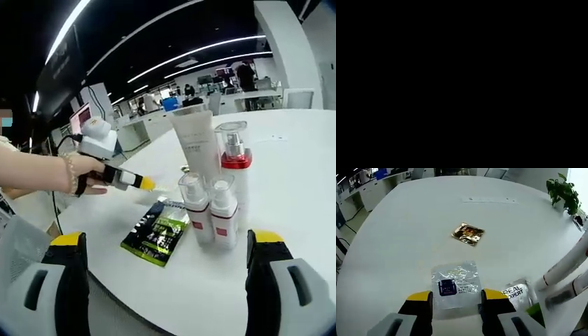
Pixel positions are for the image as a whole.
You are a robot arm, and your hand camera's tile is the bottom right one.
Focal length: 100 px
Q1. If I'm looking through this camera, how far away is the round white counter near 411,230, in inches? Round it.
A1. Approx. 10 inches

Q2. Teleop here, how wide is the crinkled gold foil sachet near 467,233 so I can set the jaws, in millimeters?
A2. Approx. 66 millimeters

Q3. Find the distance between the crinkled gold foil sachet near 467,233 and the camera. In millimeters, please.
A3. Approx. 252 millimeters

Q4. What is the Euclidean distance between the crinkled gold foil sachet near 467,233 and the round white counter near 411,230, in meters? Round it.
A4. Approx. 0.15 meters

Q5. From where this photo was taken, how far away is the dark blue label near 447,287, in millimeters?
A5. Approx. 116 millimeters

